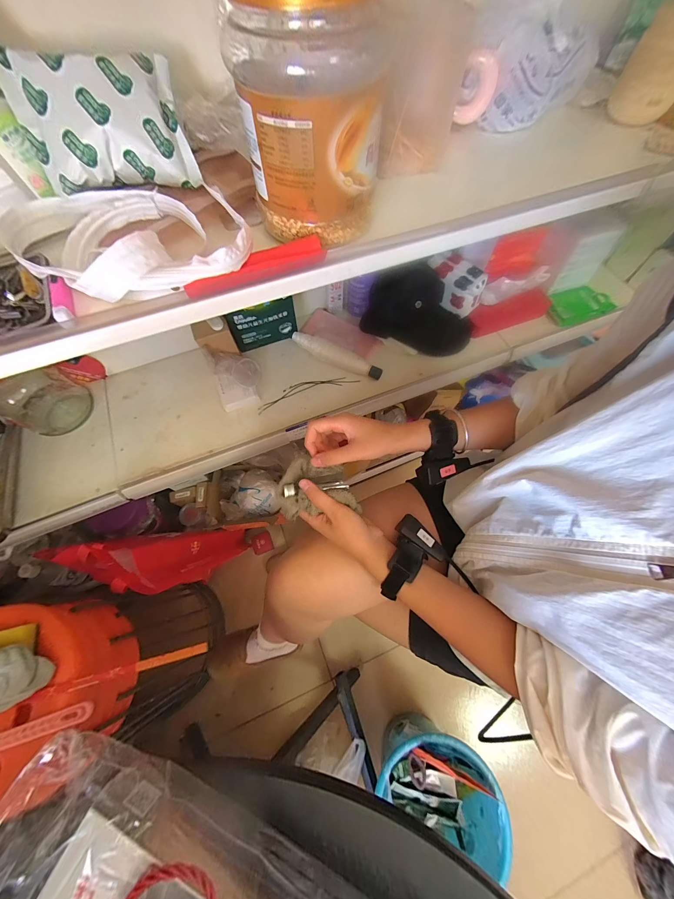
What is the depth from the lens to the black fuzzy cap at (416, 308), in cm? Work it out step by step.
Edge pixels: (359, 324), (472, 324)
True size across the view: about 25.6 cm
Size in pixels = 472 - 359 = 113 px
Focal length: about 290 px
Distance from the camera = focal length * true size / size in pixels = 290 * 25.6 / 113 = 65.7 cm
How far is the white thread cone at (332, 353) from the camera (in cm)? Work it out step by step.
Edge pixels: (292, 334), (381, 377)
True size across the view: about 21.9 cm
Size in pixels = sqrt((381 - 292)^2 + (377 - 334)^2) = 99 px
Distance from the camera = focal length * true size / size in pixels = 290 * 21.9 / 99 = 64.2 cm
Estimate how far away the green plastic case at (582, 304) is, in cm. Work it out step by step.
Edge pixels: (548, 315), (610, 296)
True size across the view: about 15.8 cm
Size in pixels = sqrt((610 - 548)^2 + (315 - 296)^2) = 65 px
Distance from the camera = focal length * true size / size in pixels = 290 * 15.8 / 65 = 70.5 cm
